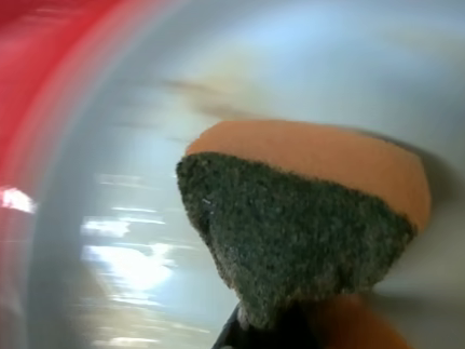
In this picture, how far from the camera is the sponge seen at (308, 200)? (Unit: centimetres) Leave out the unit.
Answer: 8.1
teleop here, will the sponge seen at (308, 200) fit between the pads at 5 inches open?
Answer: yes
